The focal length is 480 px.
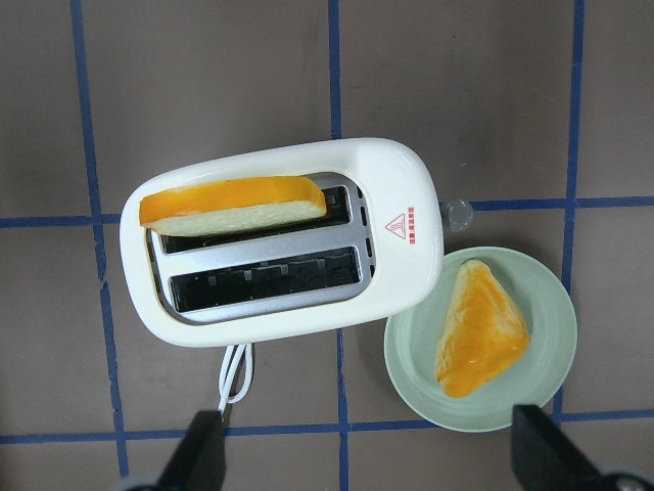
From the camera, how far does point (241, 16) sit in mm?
450

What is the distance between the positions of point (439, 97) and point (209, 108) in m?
0.225

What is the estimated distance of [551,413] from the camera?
527 millimetres

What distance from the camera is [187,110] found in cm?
46.3

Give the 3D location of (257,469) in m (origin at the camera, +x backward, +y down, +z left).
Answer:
(-0.531, 0.249, 0.081)

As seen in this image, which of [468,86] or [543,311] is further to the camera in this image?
[543,311]

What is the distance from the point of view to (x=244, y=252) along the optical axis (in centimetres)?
32.4

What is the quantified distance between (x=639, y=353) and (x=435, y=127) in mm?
334

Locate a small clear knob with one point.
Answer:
(461,213)

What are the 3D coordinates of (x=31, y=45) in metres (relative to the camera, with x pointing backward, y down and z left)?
(-0.450, -0.191, 0.284)

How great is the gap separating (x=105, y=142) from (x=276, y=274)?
24.1cm

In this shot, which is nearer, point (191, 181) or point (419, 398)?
point (191, 181)

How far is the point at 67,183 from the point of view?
47.4 centimetres

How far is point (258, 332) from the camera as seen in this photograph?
32.9cm

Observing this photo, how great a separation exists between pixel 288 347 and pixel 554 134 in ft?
1.143

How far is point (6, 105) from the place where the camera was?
0.459 m

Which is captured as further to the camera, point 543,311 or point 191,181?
point 543,311

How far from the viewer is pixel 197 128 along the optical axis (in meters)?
0.466
